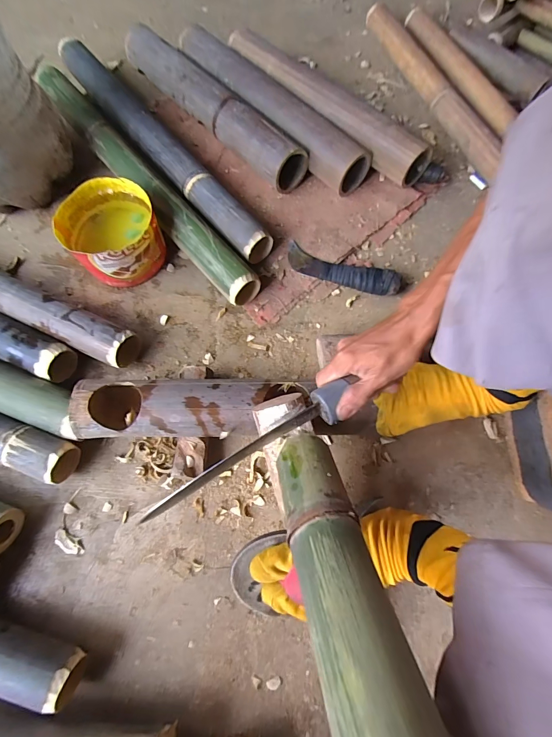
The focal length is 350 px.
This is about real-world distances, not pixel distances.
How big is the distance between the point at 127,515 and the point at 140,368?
0.225 metres

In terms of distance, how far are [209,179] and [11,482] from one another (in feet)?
1.907

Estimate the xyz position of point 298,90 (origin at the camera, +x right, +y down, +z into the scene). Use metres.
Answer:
(0.043, -0.526, 0.656)

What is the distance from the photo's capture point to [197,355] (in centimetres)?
58.1

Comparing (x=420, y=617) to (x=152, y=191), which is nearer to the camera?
(x=420, y=617)

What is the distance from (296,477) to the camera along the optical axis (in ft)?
1.098

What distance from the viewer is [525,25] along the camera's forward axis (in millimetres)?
716

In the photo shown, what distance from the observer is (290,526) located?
303 mm

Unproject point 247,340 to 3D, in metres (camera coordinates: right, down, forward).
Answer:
(-0.048, -0.048, 0.589)

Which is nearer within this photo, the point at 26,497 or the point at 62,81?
the point at 26,497

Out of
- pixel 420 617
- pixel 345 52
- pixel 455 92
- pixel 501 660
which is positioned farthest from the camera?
pixel 345 52

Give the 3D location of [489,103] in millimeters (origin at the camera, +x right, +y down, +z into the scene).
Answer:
(417, -518, 677)

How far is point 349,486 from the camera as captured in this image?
516 millimetres

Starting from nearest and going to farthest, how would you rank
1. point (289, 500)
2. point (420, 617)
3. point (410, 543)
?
1. point (289, 500)
2. point (410, 543)
3. point (420, 617)

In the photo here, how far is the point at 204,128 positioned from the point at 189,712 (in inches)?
37.91

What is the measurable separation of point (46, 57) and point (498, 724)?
4.235ft

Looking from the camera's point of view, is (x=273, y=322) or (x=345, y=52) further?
(x=345, y=52)

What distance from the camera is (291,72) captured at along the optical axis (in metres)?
0.671

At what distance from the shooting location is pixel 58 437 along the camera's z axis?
491mm

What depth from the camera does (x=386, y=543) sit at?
1.213 ft

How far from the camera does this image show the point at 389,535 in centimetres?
37.1

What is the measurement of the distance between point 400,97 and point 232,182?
16.75 inches

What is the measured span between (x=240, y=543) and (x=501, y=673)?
34.1 centimetres
